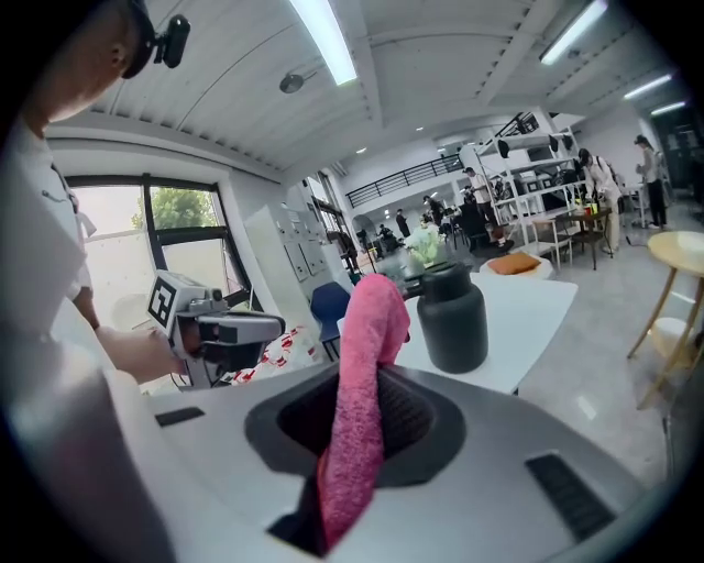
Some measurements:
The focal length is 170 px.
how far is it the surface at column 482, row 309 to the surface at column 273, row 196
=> Approx. 3012 millimeters.
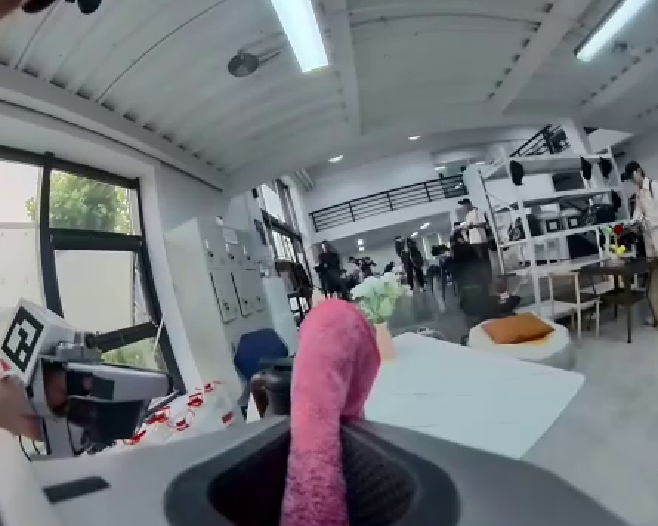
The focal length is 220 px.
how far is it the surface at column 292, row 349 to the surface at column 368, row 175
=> Approx. 4006 millimeters.
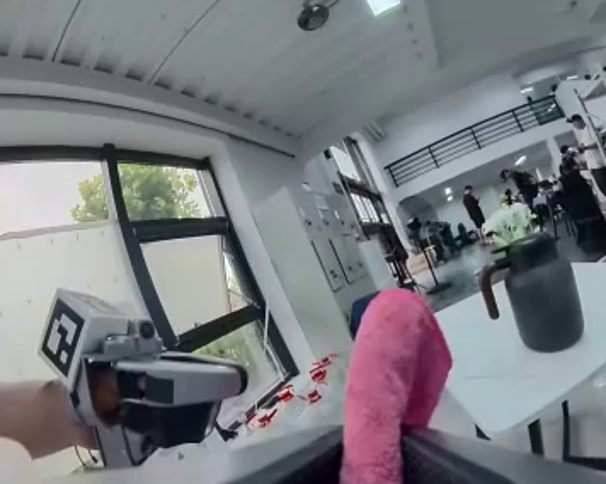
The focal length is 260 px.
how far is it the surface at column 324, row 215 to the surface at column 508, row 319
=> Approx. 1939 millimeters.
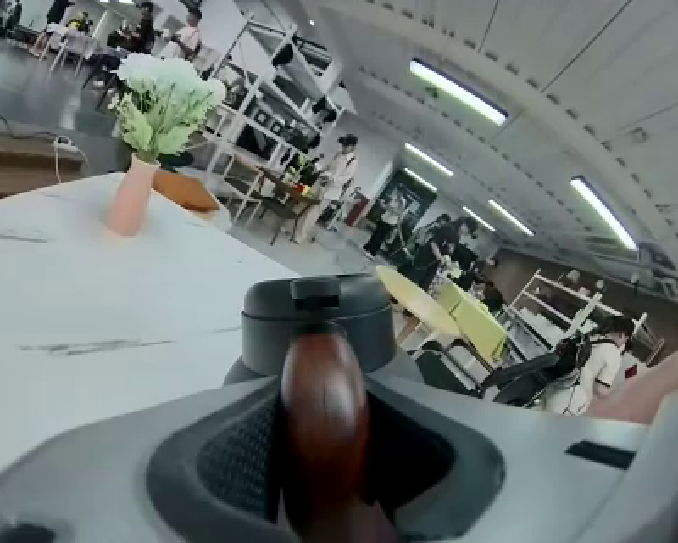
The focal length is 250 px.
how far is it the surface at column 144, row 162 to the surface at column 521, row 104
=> Approx. 3201 millimeters.
